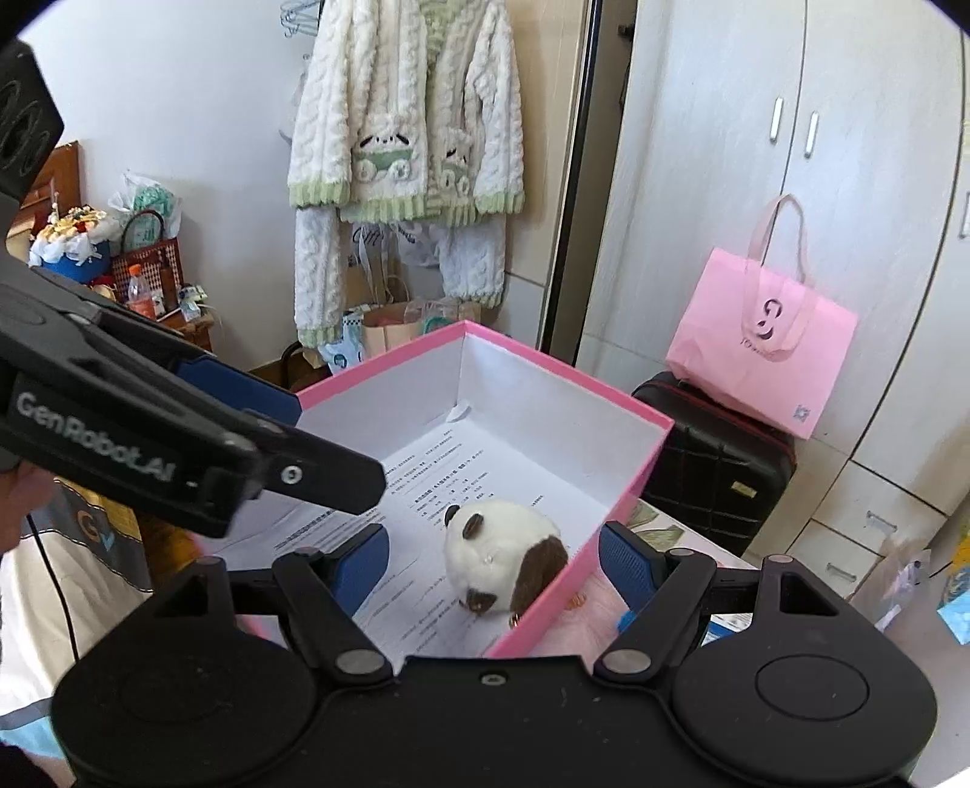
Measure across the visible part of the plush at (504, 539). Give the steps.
Physical size ≈ 7.2 cm
Edges: (456, 595), (532, 507)
Size in the image = √((532 − 456)² + (595 − 507)²) = 116 px
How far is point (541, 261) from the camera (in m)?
1.15
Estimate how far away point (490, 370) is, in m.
0.40
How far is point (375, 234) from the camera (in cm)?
138.4
